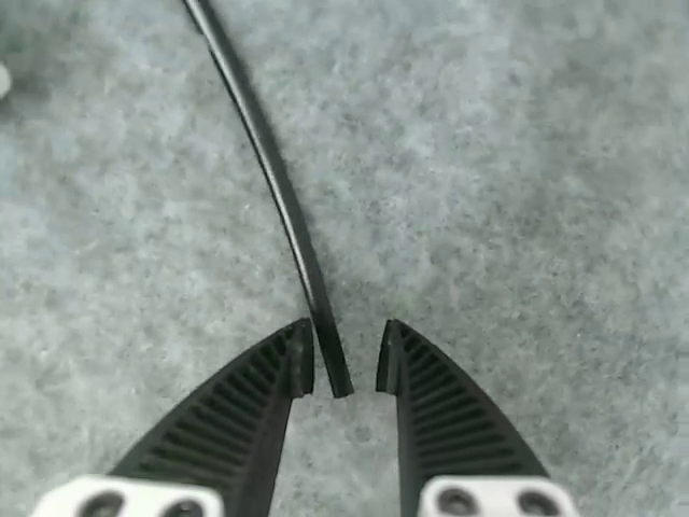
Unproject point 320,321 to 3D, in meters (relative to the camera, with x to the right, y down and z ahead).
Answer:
(-0.009, 0.016, 0.125)

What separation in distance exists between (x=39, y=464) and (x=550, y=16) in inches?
6.86

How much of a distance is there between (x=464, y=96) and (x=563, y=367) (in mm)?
84

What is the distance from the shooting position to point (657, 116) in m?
0.138

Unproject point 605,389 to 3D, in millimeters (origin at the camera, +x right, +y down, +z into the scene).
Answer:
(77, 40, 150)

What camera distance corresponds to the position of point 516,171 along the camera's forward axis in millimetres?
133

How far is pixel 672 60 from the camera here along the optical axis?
5.38 inches

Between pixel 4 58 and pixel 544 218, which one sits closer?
pixel 4 58

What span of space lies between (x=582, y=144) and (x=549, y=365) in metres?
0.064

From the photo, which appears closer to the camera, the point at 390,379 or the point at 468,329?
the point at 390,379

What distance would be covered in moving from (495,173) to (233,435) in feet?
0.304

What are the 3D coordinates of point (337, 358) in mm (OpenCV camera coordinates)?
(-5, 26, 126)

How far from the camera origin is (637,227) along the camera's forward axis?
5.62 inches

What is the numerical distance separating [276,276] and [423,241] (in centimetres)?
4.0

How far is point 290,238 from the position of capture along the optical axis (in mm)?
122

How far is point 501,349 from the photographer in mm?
141

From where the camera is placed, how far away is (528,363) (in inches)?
5.64

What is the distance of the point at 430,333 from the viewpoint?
0.446ft

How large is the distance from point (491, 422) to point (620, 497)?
0.333 ft

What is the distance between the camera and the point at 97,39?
109mm

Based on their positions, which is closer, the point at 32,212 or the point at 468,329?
the point at 32,212
